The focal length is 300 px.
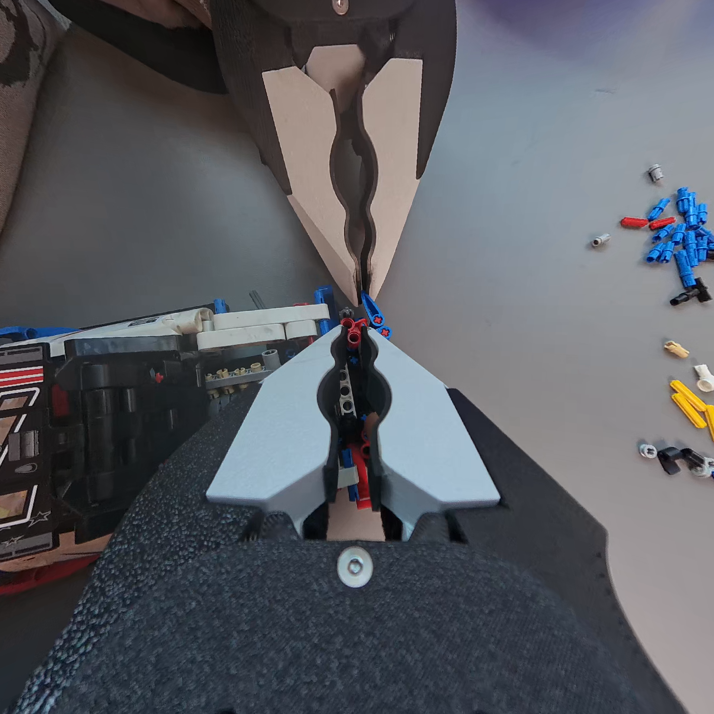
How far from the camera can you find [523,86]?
21.2 cm

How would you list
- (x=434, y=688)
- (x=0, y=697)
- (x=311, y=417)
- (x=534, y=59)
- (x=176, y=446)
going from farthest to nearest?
(x=534, y=59) → (x=0, y=697) → (x=176, y=446) → (x=311, y=417) → (x=434, y=688)

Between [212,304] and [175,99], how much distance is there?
6.01 inches

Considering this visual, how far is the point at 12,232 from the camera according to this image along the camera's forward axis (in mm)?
186

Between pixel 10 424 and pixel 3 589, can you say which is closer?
pixel 10 424

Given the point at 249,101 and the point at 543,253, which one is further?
the point at 543,253

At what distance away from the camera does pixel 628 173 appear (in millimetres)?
205

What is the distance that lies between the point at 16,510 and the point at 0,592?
6.2 cm

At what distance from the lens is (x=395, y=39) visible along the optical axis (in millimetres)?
113

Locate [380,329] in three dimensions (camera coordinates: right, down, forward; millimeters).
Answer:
(12, -14, 156)

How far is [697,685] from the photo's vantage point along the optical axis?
0.533ft

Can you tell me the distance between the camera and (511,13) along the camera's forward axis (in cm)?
22.0

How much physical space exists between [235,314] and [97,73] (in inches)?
8.61

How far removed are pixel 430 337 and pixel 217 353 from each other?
0.398 feet

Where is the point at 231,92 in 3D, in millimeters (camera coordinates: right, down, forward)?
(-47, -99, 112)

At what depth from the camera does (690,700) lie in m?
0.161

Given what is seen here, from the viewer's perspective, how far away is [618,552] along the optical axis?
0.171m
